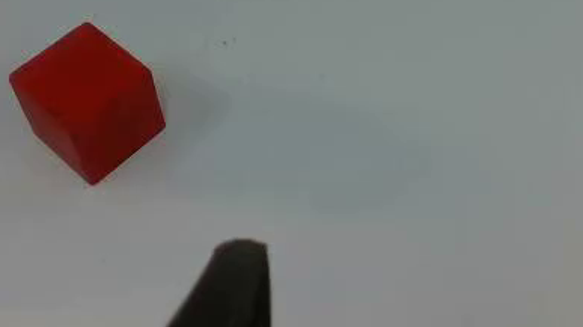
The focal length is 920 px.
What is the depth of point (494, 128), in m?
0.466
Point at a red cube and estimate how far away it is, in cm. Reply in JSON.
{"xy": [88, 97], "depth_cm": 43.0}
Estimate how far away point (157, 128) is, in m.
0.470
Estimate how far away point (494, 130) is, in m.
0.465
